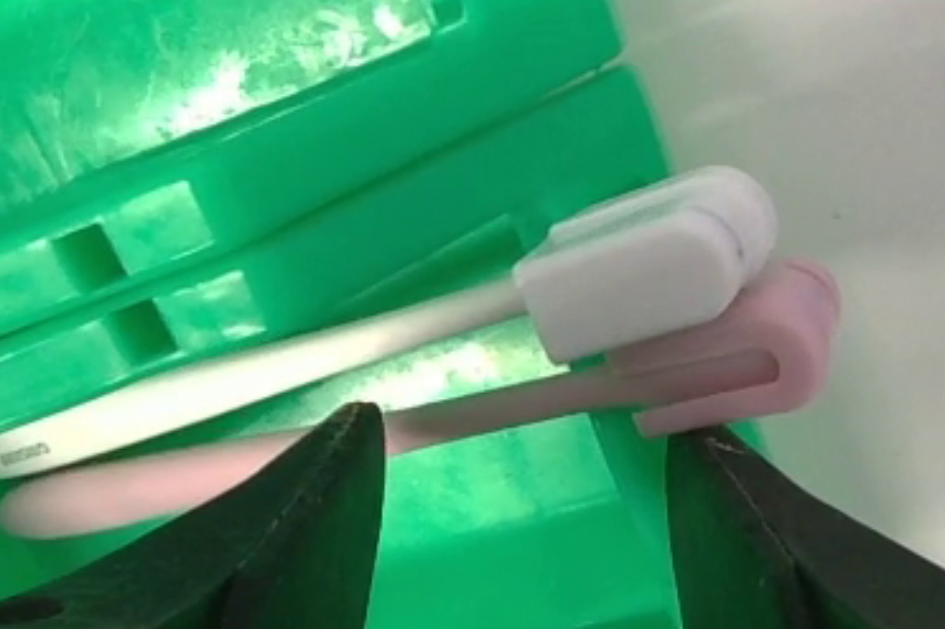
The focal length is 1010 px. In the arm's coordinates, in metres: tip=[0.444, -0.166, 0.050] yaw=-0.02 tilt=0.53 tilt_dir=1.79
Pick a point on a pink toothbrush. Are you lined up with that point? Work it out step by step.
Pink toothbrush: at (757, 362)
Spot straight below the gripper: (548, 348)
Offset right in the picture ≈ 0.032 m
Offset up in the picture ≈ 0.022 m
Picture right, in the arm's axes = (cos(yaw), sin(yaw)) = (cos(-0.02), sin(-0.02)) = (1.000, -0.020)
Picture up, in the arm's axes = (-sin(yaw), cos(yaw)) = (0.020, 1.000)
Move = offset right · picture right + offset up · picture up = 0.032 · (1.000, -0.020) + 0.022 · (0.020, 1.000) = (0.032, 0.021) m
Goal = tip + move = (0.444, -0.166) + (0.032, 0.021) = (0.476, -0.145) m
Distance to move = √(0.032² + 0.021²) = 0.038 m
Lined up (within 0.02 m)? 0.038 ≥ 0.02, so no
